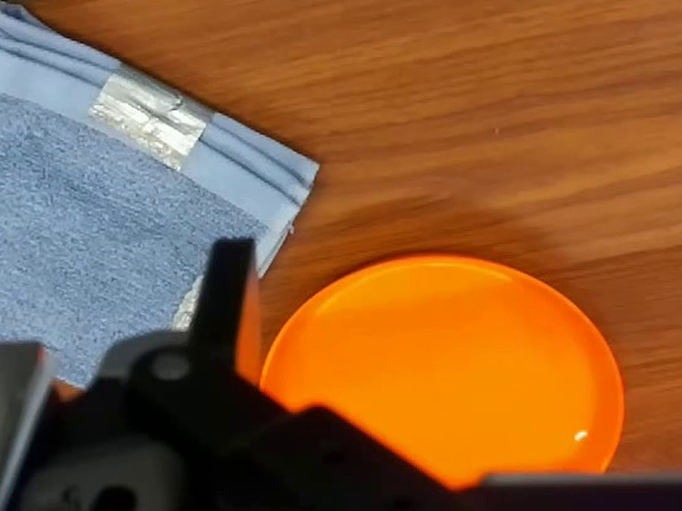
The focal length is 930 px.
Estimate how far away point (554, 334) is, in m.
0.469
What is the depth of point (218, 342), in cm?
12.3
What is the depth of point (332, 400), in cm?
49.3
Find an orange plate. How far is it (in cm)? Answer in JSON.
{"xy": [446, 363], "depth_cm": 48.1}
